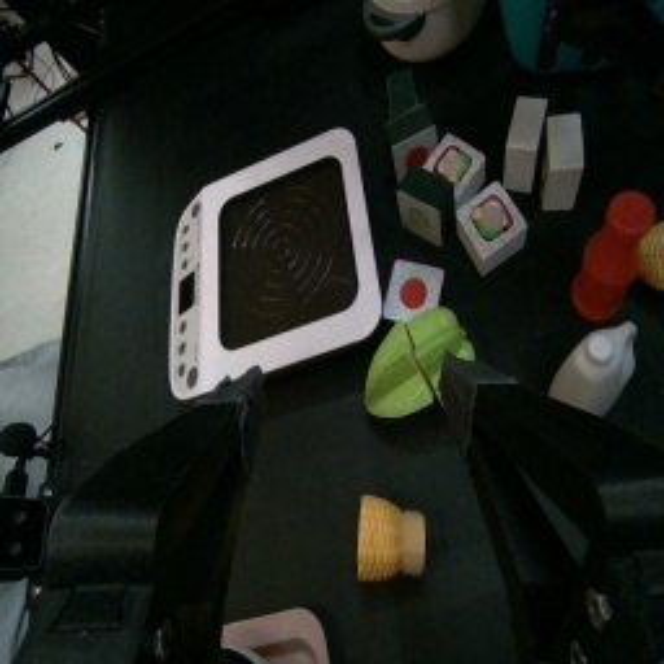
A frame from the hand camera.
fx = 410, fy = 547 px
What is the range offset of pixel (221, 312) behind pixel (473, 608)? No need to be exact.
Approx. 9 centimeters.
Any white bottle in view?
Yes.
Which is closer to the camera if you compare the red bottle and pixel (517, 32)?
The red bottle.
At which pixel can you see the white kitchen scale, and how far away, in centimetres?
(271, 247), 34 centimeters
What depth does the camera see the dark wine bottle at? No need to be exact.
Not visible.
